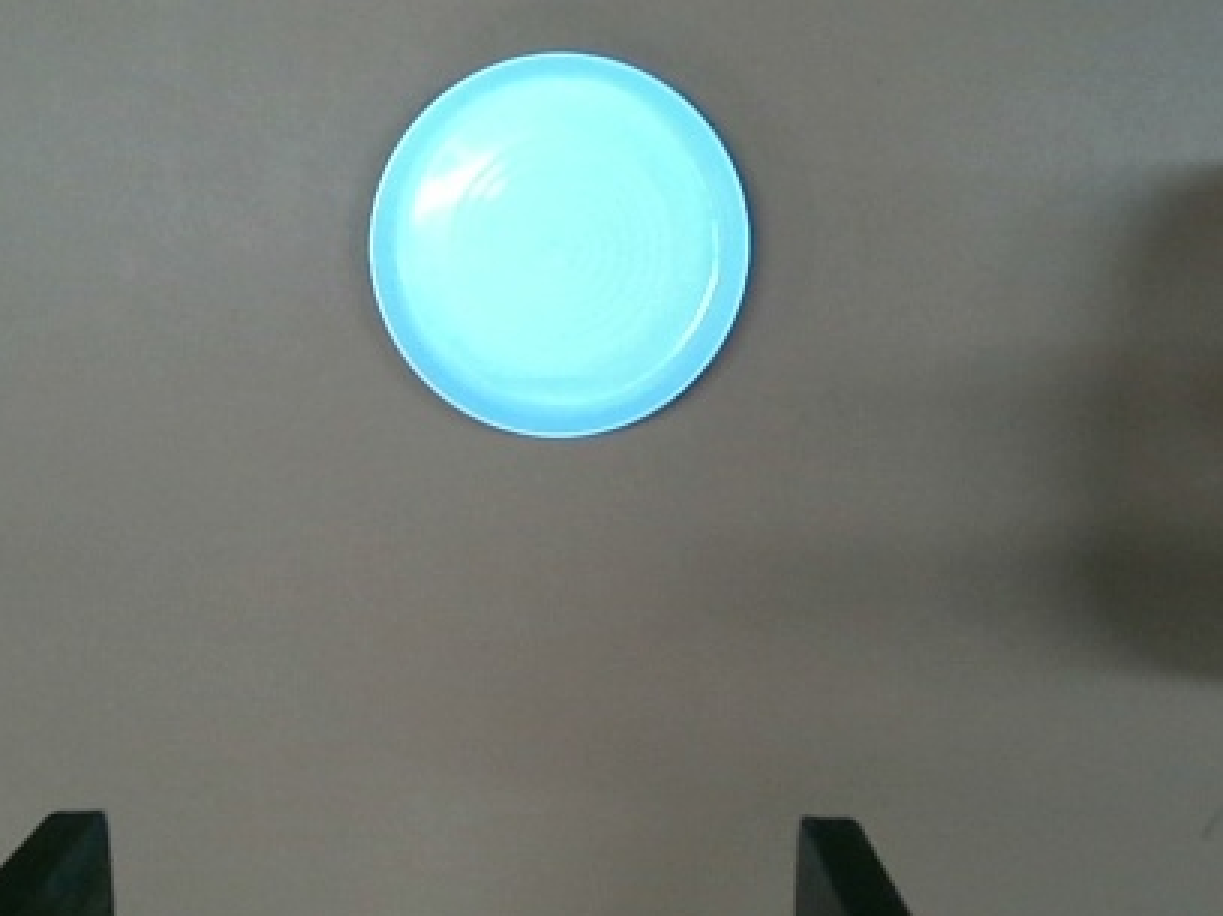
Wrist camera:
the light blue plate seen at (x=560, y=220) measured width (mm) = 185
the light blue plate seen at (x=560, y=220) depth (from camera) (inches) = 22.7
